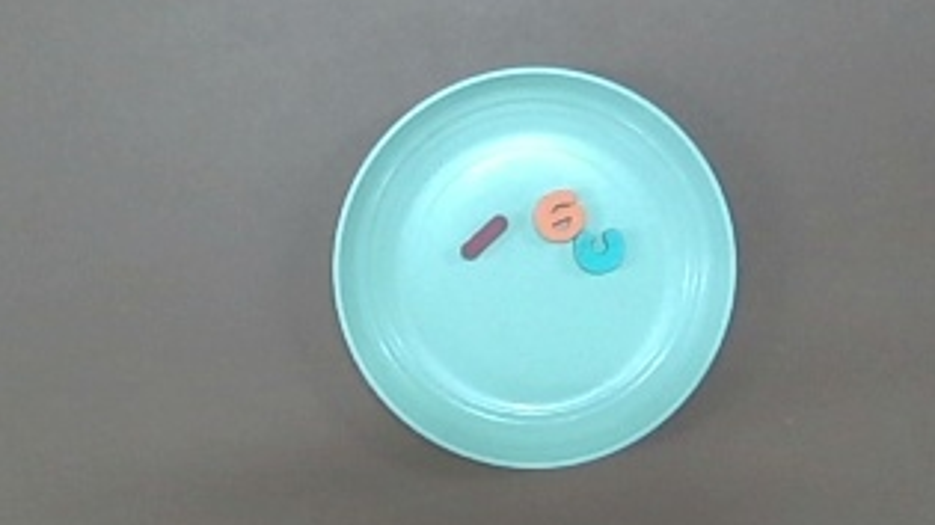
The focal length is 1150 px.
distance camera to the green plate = 58.5 cm
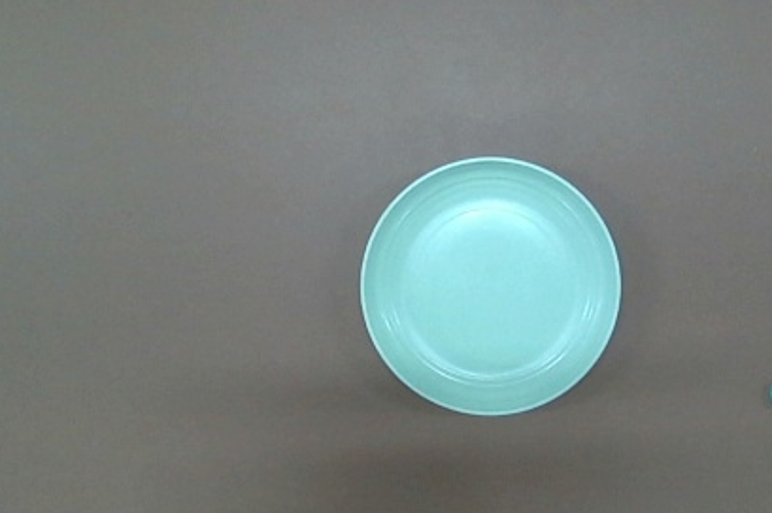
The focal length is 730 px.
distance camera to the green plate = 57.1 cm
